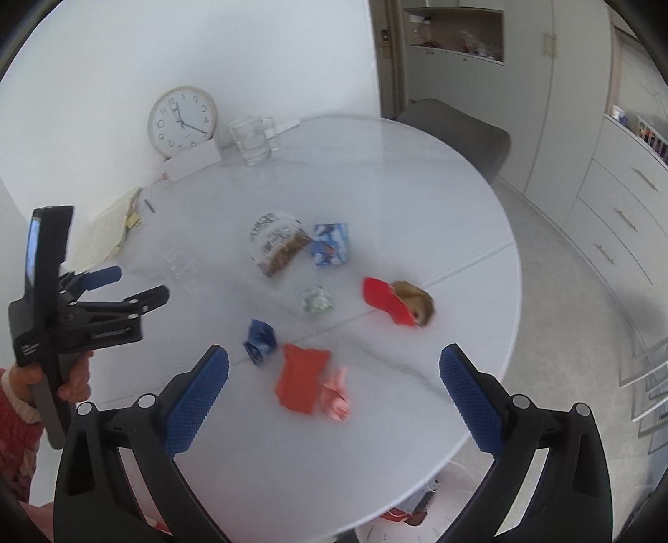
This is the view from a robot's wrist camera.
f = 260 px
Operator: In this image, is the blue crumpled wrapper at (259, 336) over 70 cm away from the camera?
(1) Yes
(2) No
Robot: (2) No
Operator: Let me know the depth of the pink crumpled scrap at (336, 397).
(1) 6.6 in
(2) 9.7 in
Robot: (2) 9.7 in
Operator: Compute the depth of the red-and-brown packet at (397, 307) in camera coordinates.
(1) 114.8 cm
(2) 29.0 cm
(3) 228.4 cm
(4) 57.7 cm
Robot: (2) 29.0 cm
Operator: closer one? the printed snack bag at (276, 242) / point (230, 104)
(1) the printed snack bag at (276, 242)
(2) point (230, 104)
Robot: (1) the printed snack bag at (276, 242)
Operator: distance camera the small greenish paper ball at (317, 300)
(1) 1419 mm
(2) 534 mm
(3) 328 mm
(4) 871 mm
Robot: (3) 328 mm
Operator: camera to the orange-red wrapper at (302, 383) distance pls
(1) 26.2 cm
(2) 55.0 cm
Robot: (1) 26.2 cm
